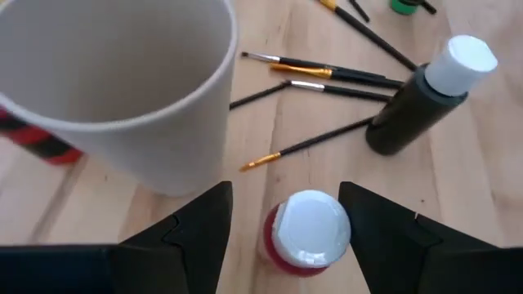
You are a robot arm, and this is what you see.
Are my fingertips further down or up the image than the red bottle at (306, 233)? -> In the image, the fingertips appear further up.
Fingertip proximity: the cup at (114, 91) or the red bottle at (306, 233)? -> The red bottle is closer.
